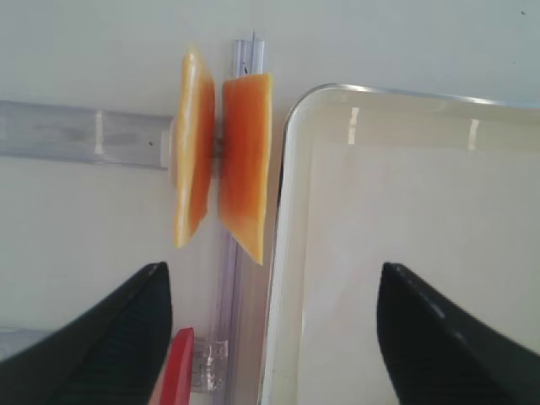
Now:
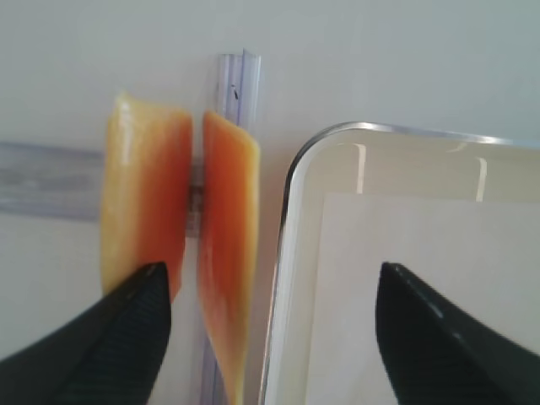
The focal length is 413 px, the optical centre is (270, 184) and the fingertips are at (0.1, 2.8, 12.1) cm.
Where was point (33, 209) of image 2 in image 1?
[91, 160]
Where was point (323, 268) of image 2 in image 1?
[315, 203]
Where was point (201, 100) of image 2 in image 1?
[220, 74]
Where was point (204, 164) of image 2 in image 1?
[224, 121]
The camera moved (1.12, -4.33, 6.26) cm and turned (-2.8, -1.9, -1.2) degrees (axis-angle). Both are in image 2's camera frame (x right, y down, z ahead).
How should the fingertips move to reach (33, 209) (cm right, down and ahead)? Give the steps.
Same point in image 1: (91, 160)
Lens distortion: small
Corrected for the turn = (91, 160) rotated by (2.8, 1.9, 1.2) degrees = (107, 137)
Disparity in x = 107 - 33 = 74 px
Pixels from centre = 107 - 270 = -163 px
Depth = (focal length * move right - pixels from centre * move ahead) / disparity = (413 * 1.12 - (-163) * 6.26) / 74 = (462.56 - (-1020.38)) / 74 = 1482.94 / 74 = 20.0 cm
Right of the camera = (x - centre x) * depth / focal length = (33 - 270) * 20.0 / 413 = -11.5 cm
Down from the camera = (y - centre y) * depth / focal length = (209 - 184) * 20.0 / 413 = 1.2 cm
Offset = (right, down, depth) - fingertips = (-11.5, 1.2, 20.0) - (0.1, 2.8, 12.1) = (-11.6, -1.6, 7.9) cm
Between the fingers? no
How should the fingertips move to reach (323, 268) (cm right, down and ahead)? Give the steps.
Same point in image 1: (315, 203)
Lens distortion: small
Corrected for the turn = (315, 203) rotated by (2.8, 1.9, 1.2) degrees = (329, 184)
Disparity in y = 184 - 268 = -84 px
Pixels from centre = 184 - 184 = 0 px
Depth = (focal length * move down - pixels from centre * move ahead) / disparity = (413 * (-4.33) - 0 * 6.26) / (-84) = (-1788.29 - 0) / (-84) = -1788.29 / (-84) = 21.3 cm
Right of the camera = (x - centre x) * depth / focal length = (323 - 270) * 21.3 / 413 = 2.7 cm
Down from the camera = (y - centre y) * depth / focal length = (268 - 184) * 21.3 / 413 = 4.3 cm
Offset = (right, down, depth) - fingertips = (2.7, 4.3, 21.3) - (0.1, 2.8, 12.1) = (2.6, 1.5, 9.2) cm
Between the fingers? no
